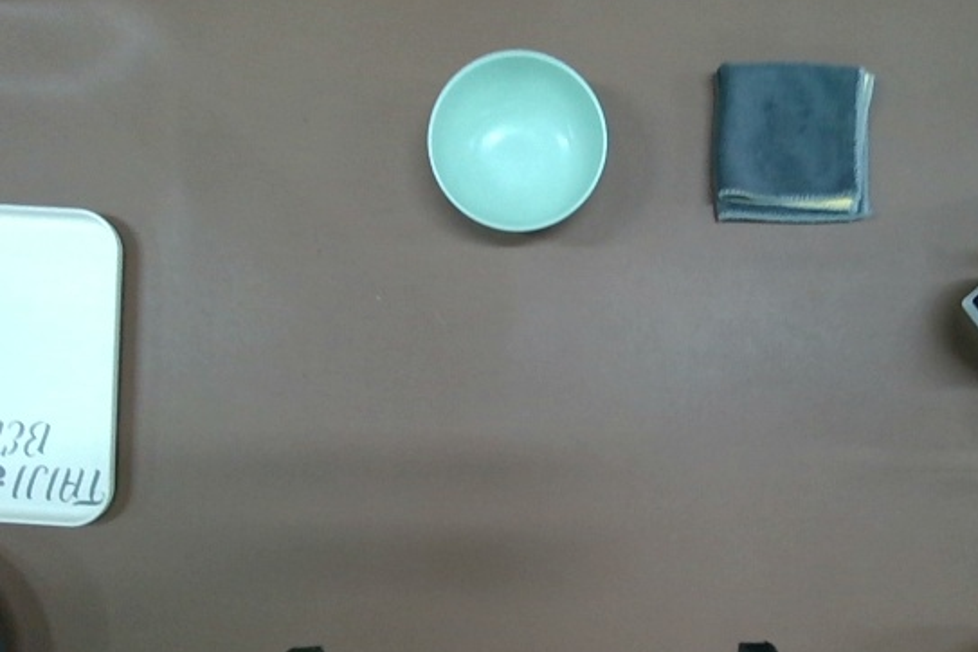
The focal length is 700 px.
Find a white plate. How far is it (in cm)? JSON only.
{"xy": [62, 258], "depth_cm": 58.3}
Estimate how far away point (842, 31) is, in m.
0.563
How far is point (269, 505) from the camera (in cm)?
58.8
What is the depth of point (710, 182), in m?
0.570
